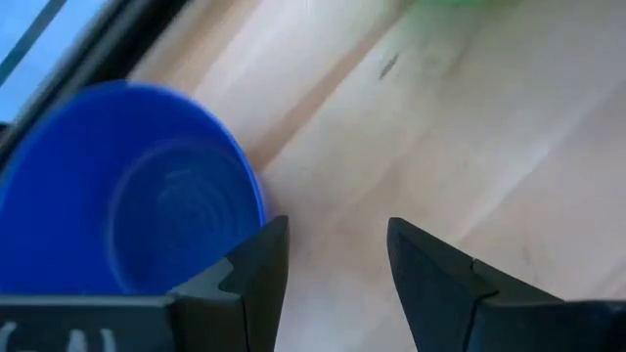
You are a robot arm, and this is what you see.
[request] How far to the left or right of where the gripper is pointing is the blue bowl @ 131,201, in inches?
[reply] Left: 4.3 in.
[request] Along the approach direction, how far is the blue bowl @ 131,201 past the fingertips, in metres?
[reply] 0.056 m.
